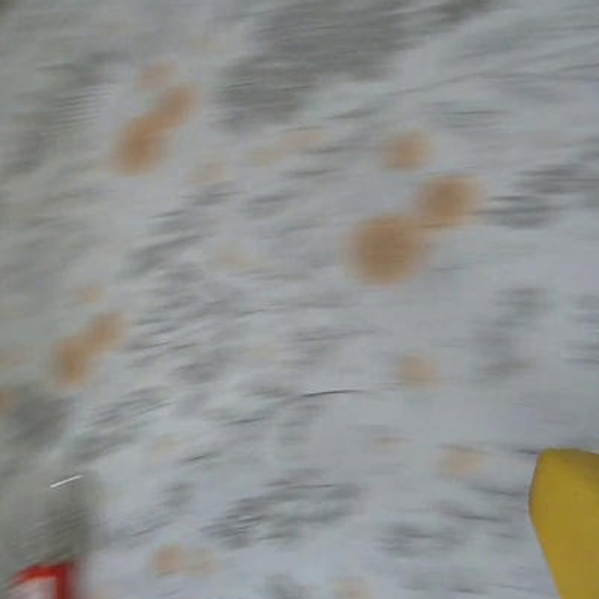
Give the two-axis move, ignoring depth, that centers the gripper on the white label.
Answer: 150 mm left, 300 mm down
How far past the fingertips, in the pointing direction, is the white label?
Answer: 190 mm
